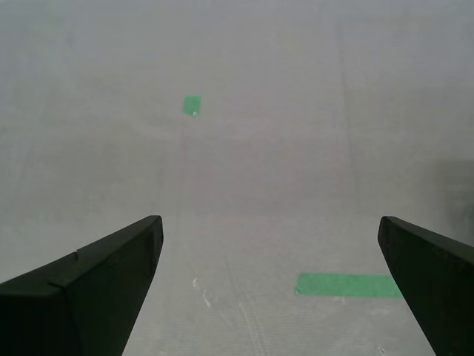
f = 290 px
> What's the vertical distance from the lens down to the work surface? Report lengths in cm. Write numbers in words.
Twenty-seven centimetres
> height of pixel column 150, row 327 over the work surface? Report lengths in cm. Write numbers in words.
Zero centimetres
